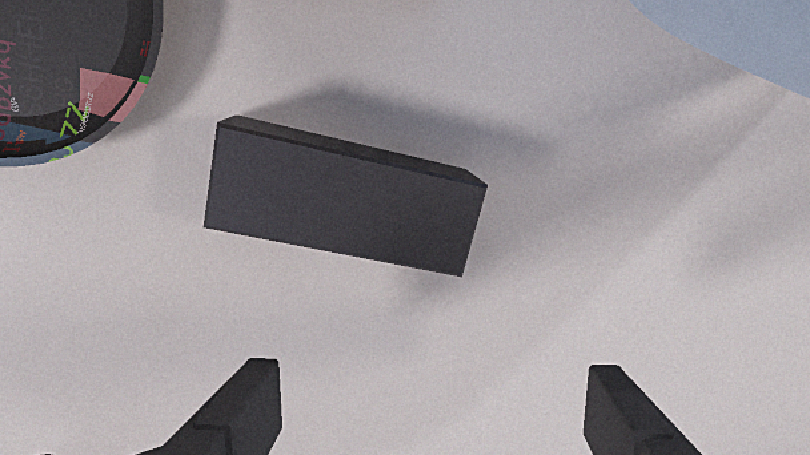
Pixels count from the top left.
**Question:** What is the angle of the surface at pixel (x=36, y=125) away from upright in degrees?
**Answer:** 53 degrees

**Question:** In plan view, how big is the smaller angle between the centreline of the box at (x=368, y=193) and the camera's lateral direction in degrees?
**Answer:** 13 degrees

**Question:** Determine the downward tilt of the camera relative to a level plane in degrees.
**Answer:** 74 degrees

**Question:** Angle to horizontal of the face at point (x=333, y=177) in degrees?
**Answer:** 0 degrees

